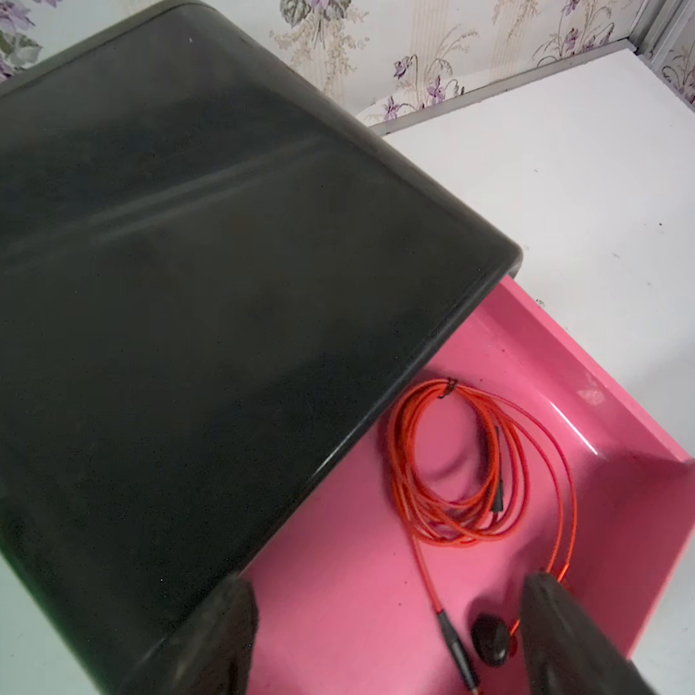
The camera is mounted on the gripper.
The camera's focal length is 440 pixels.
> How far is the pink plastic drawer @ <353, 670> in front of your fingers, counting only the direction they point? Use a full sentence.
Depth-wise, along the approach, the pink plastic drawer @ <353, 670> lies in front of the fingers by 2.7 centimetres.
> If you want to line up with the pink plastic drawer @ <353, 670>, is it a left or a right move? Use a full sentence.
In this image, the pink plastic drawer @ <353, 670> sits on the gripper's left.
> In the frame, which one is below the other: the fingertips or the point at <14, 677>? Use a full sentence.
In the frame, the point at <14, 677> is below the fingertips.
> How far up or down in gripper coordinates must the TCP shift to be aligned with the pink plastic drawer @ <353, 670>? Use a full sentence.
The up/down offset of the pink plastic drawer @ <353, 670> from the tool axis, in gripper coordinates, is 7.7 centimetres down.
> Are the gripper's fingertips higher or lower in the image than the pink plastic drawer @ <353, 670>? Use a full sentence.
In the image, the gripper's fingertips appear higher than the pink plastic drawer @ <353, 670>.
